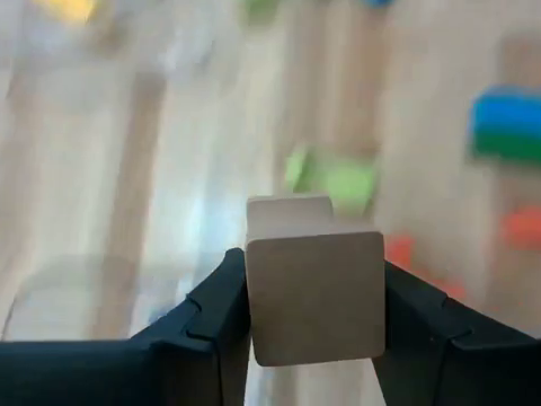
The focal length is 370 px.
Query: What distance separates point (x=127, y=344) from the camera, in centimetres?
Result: Looks like 3.6 cm.
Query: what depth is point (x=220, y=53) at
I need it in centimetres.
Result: About 30.3 cm from the camera.
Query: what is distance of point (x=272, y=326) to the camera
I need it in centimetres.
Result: Point (x=272, y=326) sits about 8.0 cm away.
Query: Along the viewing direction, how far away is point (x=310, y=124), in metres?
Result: I'd estimate 0.293 m.
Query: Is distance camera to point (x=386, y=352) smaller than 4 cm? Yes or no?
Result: No
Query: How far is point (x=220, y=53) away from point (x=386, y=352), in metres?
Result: Estimated: 0.280 m.
